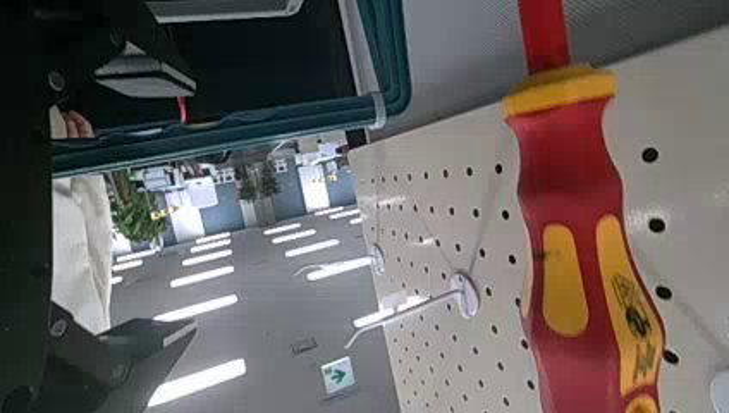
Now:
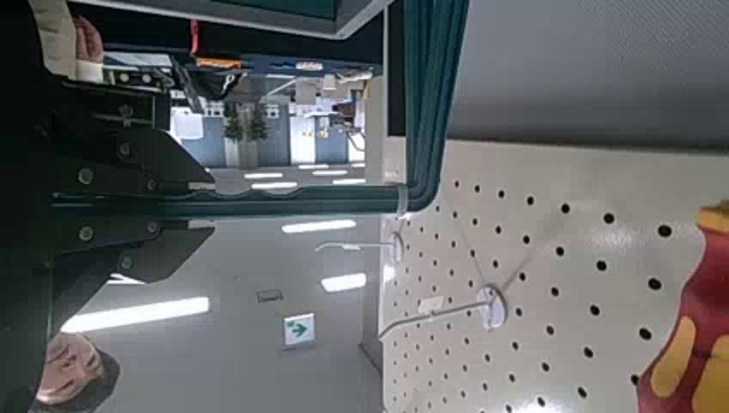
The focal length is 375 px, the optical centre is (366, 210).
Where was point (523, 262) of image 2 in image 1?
[479, 237]
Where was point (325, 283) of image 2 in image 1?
[358, 322]
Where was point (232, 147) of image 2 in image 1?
[248, 207]
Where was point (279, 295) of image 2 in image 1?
[313, 343]
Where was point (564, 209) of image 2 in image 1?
[498, 170]
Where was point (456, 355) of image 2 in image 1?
[450, 356]
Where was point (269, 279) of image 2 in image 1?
[300, 329]
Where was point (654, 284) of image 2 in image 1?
hidden
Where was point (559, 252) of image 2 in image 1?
[505, 215]
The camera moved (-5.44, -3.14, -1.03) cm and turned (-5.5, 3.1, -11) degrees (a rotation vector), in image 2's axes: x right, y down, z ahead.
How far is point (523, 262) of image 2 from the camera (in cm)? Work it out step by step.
Match in image 1: (479, 237)
Lens distortion: small
With the camera's turn undone = (479, 237) rotated by (5.5, -3.1, 11) degrees = (453, 220)
Parallax in x = 453 − 523 = -70 px
Pixels from centre = 453 − 366 = 87 px
Depth = (focal length × move right − pixels from centre × move ahead) ÷ parallax = (375 × (-5.44) − 87 × (-1.03)) ÷ (-70) = (-2040 − (-89.61)) ÷ (-70) = -1950.39 ÷ (-70) = 27.9 cm
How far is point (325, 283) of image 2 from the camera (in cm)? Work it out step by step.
Match in image 1: (358, 322)
Lens distortion: small
With the camera's turn undone = (358, 322) rotated by (5.5, -3.1, 11) degrees = (321, 279)
Parallax in x = 321 − 325 = -4 px, too small to triangulate
Depth by eye ≈ 371.6 cm
